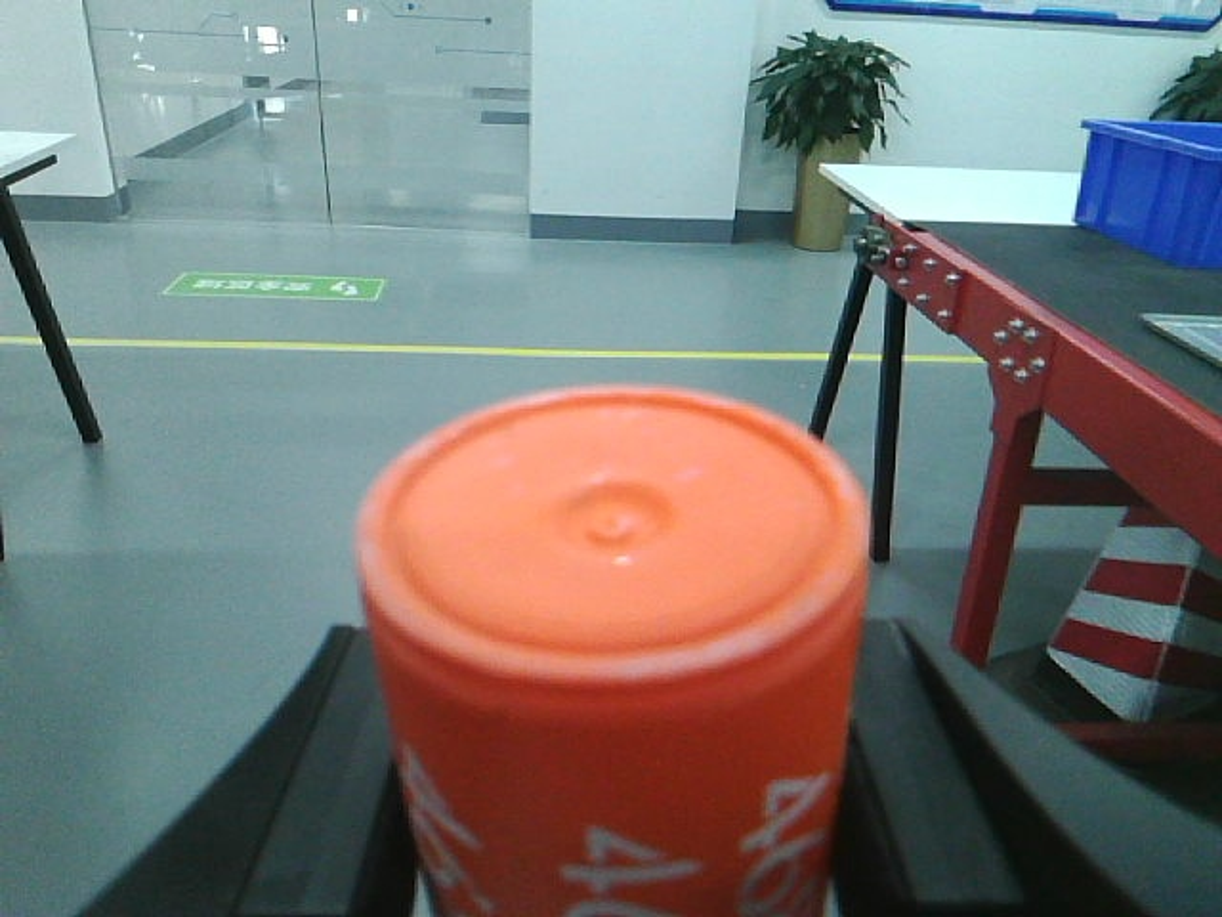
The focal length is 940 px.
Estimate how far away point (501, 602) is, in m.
0.075
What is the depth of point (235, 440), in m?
2.506
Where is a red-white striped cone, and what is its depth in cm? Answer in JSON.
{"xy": [1129, 631], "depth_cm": 141.7}
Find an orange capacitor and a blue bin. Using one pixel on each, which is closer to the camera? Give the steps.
Orange capacitor: pixel (611, 612), depth ≈ 7.4 cm
Blue bin: pixel (1148, 172), depth ≈ 151.6 cm
Depths: 7.4 < 151.6
Closer: orange capacitor
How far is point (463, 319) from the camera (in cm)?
349.4
